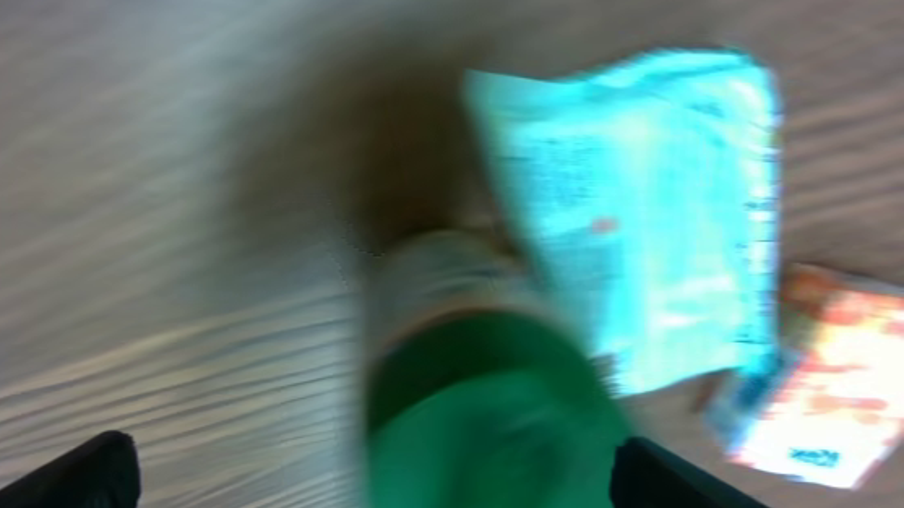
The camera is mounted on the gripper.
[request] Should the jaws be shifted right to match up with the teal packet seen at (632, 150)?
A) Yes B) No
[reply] A
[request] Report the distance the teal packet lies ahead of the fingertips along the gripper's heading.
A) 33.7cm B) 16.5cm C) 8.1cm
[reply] C
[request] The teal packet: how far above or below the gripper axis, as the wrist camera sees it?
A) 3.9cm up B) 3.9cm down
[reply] A
